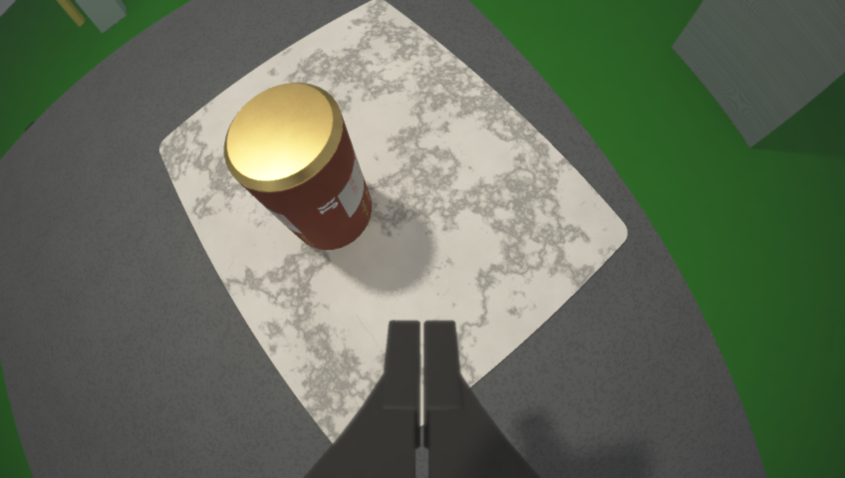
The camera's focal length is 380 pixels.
Sideways adjustment for the can? Give it in centimeters. A rough figure will do.
Left 6 centimetres.
What horizontal-and-vertical displacement aligns the gripper with the point at (455,43)? Give it in centimeters. A rough figure will do.
Right 3 centimetres, then up 8 centimetres.
How do I reposition the tool tip sideways and up or down so it's aimed at the point at (457,85)? Give it in centimeters. A rough figure will do.
Right 3 centimetres, then up 4 centimetres.
What's the lateral misalignment of the point at (319,392) relative to the jaws? Give it in centimeters. A rough figure will do.
Left 8 centimetres.
